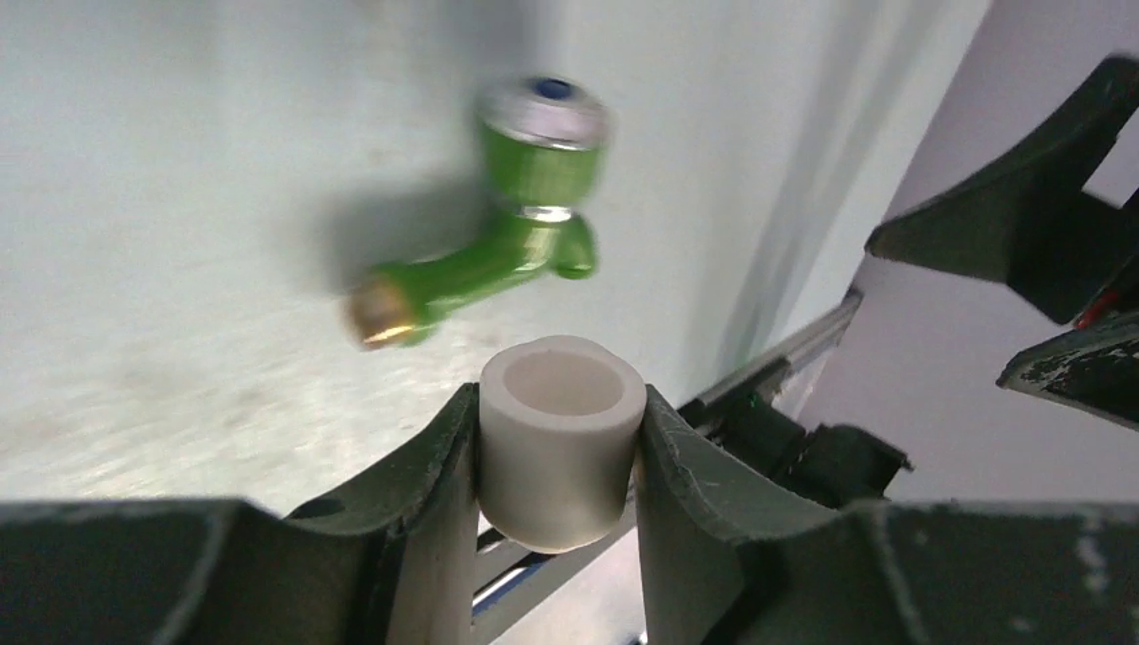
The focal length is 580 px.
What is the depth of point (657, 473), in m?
0.096
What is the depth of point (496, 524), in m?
0.123
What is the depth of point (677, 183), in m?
0.289
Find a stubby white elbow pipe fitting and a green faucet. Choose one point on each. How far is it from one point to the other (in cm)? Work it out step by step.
Stubby white elbow pipe fitting: pixel (559, 389), depth ≈ 12.6 cm
Green faucet: pixel (543, 121), depth ≈ 16.3 cm
Difference across the image ≈ 7.2 cm
Depth difference = 16.3 - 12.6 = 3.7 cm
Distance = √(difference across the image² + depth difference²) = √(7.2² + 3.7²) = 8.1 cm
